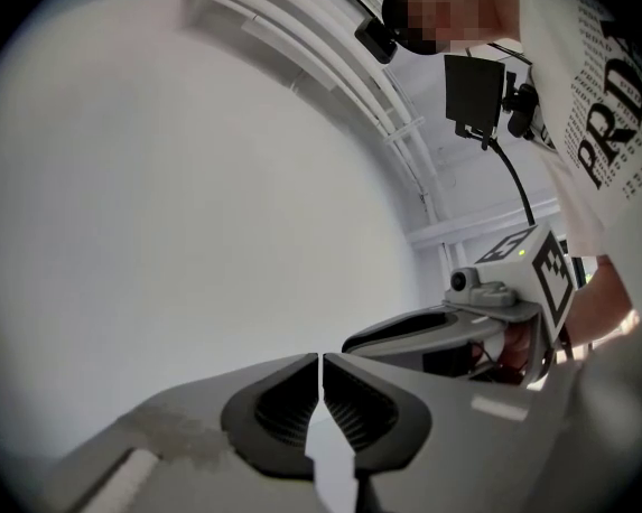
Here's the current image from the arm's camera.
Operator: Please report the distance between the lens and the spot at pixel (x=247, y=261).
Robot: 0.56 metres.
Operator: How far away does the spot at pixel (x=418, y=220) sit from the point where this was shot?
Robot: 2.16 metres.
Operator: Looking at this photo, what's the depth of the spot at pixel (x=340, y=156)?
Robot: 1.22 metres.
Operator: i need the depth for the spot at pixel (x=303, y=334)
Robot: 0.63 metres.
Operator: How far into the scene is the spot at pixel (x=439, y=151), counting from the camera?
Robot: 1.90 metres.
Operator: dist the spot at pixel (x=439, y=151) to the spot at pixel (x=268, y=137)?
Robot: 2.41 metres.
